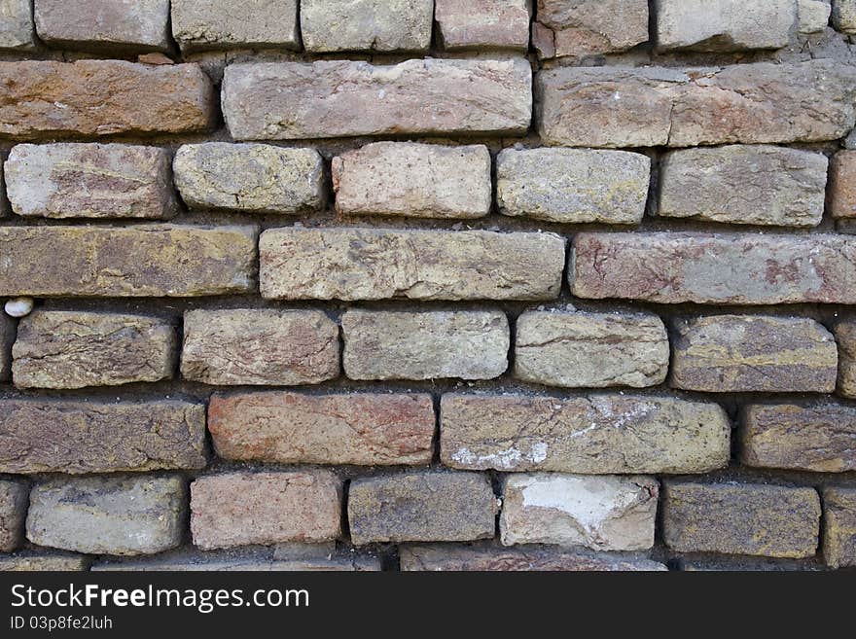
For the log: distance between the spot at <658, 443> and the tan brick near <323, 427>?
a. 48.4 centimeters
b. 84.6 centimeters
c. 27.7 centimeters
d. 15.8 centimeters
c
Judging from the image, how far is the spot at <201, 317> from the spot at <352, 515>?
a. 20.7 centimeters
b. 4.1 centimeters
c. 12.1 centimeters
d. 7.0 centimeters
a
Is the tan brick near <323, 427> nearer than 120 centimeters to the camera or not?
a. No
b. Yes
b
